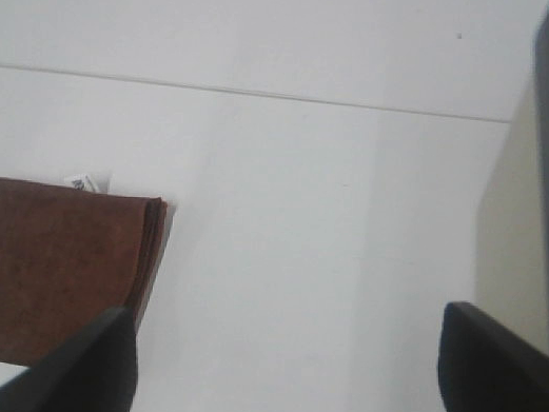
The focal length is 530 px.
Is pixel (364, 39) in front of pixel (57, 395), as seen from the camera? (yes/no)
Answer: No
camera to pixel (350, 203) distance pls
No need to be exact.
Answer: 47 centimetres
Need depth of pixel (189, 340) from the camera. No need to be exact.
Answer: 42 centimetres
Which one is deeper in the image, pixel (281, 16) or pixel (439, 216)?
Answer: Pixel (281, 16)
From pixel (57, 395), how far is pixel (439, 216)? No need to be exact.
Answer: 41 centimetres
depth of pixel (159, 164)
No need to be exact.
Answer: 50 centimetres
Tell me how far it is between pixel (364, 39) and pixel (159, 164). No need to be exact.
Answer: 24 centimetres
